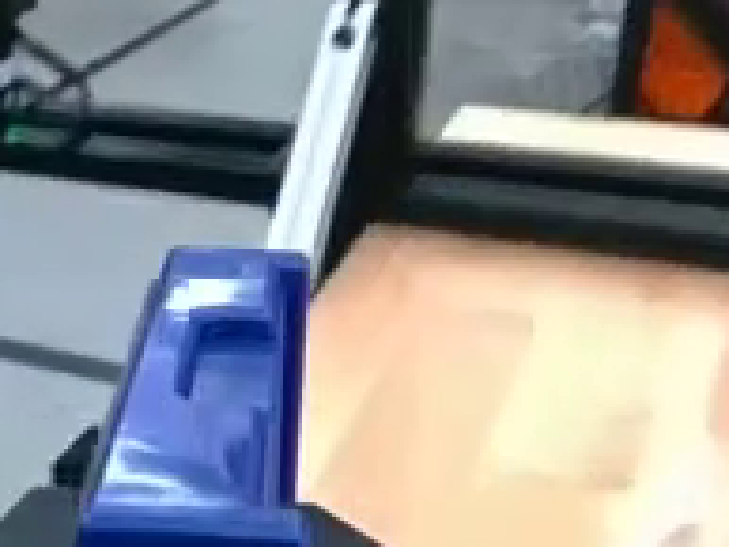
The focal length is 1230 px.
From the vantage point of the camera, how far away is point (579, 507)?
41.4 centimetres

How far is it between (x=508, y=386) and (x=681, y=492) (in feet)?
0.255

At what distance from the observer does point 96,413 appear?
1.856 m

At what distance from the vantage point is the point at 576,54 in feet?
8.690

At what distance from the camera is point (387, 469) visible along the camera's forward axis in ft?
1.395

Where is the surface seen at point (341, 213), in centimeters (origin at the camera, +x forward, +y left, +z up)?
(58.8, 1.3, 2.8)

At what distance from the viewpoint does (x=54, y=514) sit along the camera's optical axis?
94 millimetres

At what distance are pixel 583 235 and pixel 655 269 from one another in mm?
33

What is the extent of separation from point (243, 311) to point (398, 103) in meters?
0.472

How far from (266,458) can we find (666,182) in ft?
1.766

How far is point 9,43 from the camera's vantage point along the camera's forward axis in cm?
64.5

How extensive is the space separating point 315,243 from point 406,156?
3.30 inches

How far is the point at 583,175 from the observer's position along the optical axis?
0.620 m

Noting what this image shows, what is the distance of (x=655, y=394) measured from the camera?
1.574 feet

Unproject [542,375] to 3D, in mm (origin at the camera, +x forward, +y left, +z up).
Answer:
(486, -62, -39)

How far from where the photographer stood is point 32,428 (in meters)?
1.799

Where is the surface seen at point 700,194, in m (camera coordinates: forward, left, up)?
(0.604, -0.143, 0.035)
